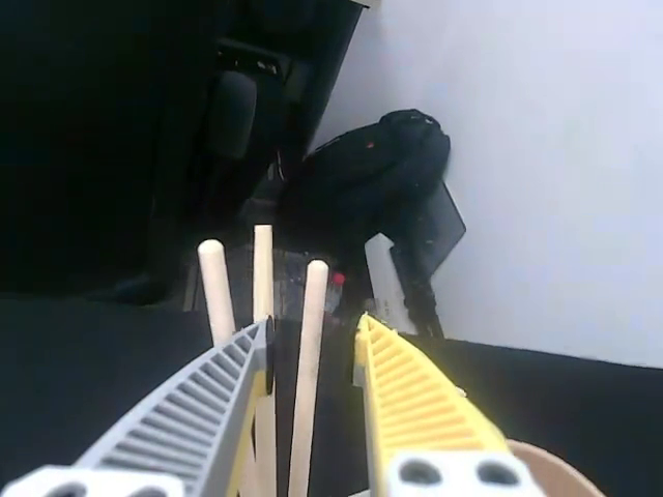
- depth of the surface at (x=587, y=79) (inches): 28
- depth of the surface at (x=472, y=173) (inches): 38
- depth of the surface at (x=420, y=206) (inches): 44
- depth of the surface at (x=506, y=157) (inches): 35
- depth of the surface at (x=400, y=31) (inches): 47
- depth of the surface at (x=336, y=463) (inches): 12
